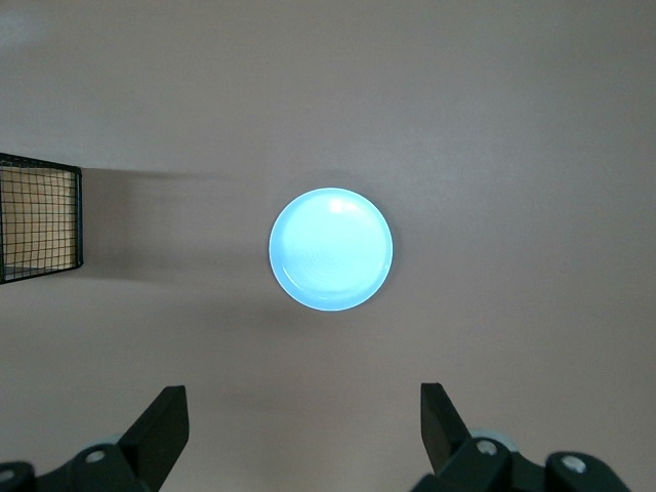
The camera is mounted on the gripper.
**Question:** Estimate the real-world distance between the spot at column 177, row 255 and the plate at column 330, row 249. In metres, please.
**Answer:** Roughly 0.241 m

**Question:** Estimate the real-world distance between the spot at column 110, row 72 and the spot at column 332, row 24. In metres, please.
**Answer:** Roughly 0.346 m

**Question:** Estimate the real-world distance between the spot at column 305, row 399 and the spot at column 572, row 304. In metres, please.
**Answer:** Roughly 0.437 m

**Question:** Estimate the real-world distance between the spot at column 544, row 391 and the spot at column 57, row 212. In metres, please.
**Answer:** Roughly 0.802 m

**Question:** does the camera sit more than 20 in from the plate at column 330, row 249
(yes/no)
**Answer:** Yes

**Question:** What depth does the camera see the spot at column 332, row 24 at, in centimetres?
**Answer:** Roughly 57.8 cm

